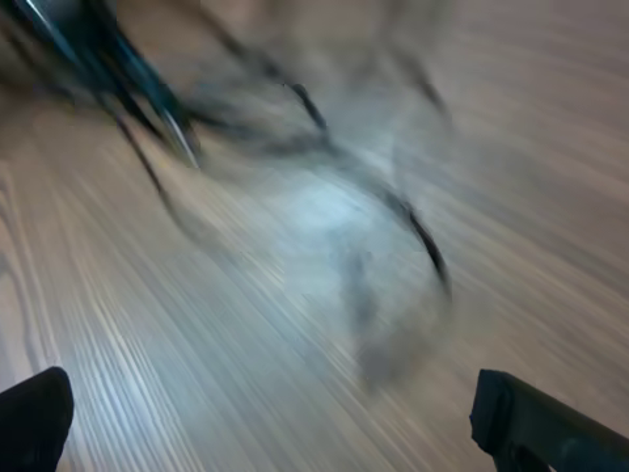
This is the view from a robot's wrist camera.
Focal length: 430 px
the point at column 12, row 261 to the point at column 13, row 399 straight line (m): 0.560
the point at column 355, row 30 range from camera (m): 0.437
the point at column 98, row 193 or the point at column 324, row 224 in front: point at column 324, row 224
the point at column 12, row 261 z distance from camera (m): 0.517
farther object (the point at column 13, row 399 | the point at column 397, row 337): point at column 397, row 337
